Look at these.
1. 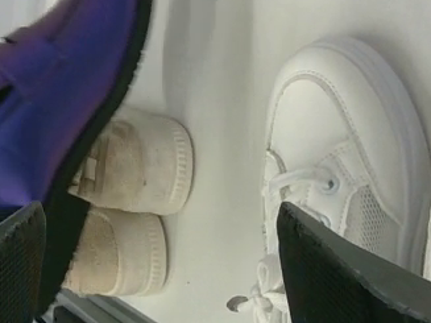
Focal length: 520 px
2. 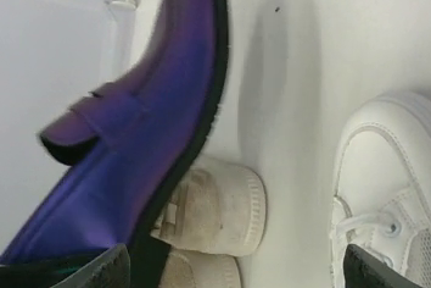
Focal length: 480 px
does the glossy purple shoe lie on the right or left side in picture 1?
left
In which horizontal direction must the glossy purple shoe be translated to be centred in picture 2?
right
